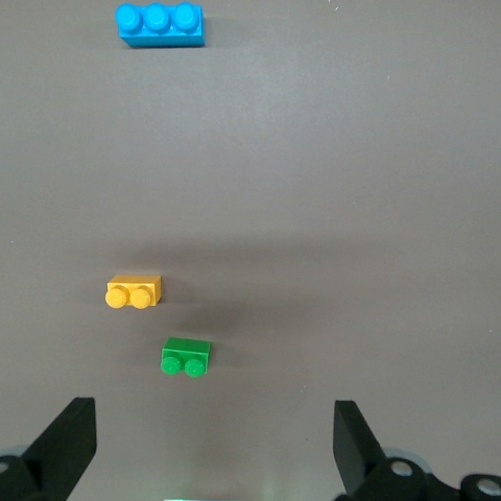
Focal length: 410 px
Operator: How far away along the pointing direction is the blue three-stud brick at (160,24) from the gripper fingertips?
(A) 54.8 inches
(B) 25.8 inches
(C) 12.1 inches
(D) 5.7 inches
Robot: (C) 12.1 inches
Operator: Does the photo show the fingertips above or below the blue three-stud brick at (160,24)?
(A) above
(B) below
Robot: (B) below
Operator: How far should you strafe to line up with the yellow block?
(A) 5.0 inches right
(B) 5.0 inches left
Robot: (B) 5.0 inches left
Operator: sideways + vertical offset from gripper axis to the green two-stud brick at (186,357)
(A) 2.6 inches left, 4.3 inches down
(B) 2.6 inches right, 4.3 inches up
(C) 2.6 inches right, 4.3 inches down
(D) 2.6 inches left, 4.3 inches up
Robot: (A) 2.6 inches left, 4.3 inches down
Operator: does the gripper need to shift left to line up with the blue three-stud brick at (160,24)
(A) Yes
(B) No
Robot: (A) Yes
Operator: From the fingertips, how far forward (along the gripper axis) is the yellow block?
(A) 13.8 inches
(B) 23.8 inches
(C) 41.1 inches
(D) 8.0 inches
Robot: (A) 13.8 inches
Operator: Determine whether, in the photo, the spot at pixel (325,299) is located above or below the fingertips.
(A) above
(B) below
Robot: (A) above
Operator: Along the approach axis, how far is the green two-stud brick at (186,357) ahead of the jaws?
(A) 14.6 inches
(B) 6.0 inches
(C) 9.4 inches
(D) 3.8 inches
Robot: (A) 14.6 inches
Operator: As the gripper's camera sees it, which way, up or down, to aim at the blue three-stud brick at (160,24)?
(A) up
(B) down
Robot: (A) up
